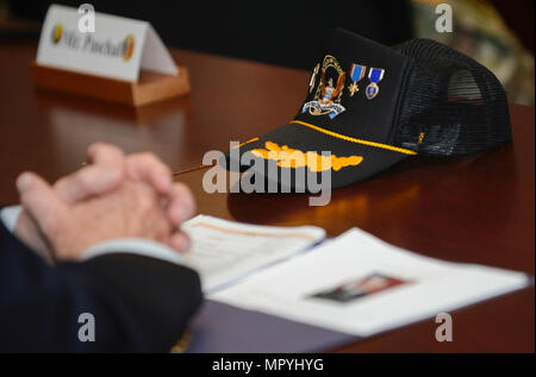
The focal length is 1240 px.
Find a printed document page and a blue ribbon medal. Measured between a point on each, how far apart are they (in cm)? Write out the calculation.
Printed document page: at (366, 286), depth ~ 95.9 cm
Blue ribbon medal: at (356, 77), depth ~ 127.2 cm
Offset across the image ~ 19.0 cm
Depth offset = 127.2 - 95.9 = 31.3 cm
Total distance = sqrt(offset across the image**2 + depth offset**2) = sqrt(19.0**2 + 31.3**2) = 36.6 cm
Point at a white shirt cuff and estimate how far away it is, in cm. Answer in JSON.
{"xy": [134, 250], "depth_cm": 96.7}
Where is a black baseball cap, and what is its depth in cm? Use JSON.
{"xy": [384, 110], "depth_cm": 123.1}
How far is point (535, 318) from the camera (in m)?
0.93
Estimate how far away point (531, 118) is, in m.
1.39
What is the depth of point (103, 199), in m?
1.00
